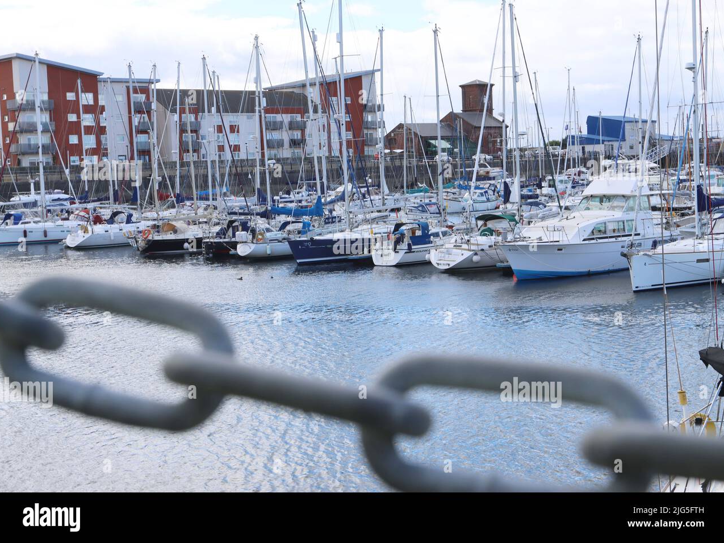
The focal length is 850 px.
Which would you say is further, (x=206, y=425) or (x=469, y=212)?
(x=469, y=212)

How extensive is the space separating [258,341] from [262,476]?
34.3 ft

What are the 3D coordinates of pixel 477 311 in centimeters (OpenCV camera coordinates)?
(384, 133, 2823)

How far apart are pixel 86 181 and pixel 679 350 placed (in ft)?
218

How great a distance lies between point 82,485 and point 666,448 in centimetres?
1464

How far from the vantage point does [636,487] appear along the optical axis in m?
1.01

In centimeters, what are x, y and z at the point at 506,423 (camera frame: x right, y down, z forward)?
(274, 287, 1603)

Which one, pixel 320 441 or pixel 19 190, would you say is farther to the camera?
pixel 19 190

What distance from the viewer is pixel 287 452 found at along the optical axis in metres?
15.2

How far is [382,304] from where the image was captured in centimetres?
2991

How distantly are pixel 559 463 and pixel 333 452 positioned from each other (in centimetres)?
394

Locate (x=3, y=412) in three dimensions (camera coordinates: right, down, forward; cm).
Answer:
(-778, 306, 1840)

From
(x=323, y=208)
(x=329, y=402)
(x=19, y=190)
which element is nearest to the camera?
(x=329, y=402)

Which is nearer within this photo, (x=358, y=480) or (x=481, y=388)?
(x=481, y=388)

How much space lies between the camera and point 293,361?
21.9m

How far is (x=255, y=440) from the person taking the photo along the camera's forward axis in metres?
15.8

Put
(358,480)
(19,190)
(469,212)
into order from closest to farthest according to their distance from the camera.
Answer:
1. (358,480)
2. (469,212)
3. (19,190)

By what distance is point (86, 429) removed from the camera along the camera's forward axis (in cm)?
1704

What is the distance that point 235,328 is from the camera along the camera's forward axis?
85.9 feet

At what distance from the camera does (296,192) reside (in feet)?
236

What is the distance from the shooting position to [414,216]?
163 feet

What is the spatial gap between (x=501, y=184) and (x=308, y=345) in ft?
171

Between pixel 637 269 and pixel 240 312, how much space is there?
14.1 metres
